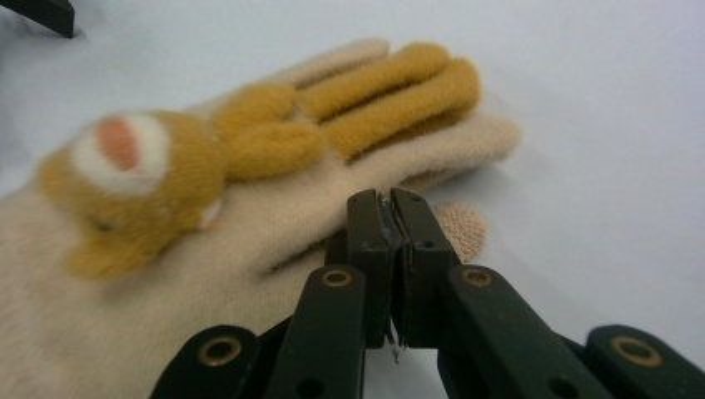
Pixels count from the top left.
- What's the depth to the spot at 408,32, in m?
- I'd say 0.189 meters.
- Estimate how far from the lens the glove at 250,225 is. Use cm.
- Approximately 8.8 centimeters.
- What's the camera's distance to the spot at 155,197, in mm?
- Its depth is about 87 millimeters.
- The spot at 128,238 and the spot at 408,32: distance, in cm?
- Looks like 16.4 centimeters.
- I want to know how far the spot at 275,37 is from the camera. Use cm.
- 19.7 centimeters or so.
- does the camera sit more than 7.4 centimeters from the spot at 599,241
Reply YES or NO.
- YES
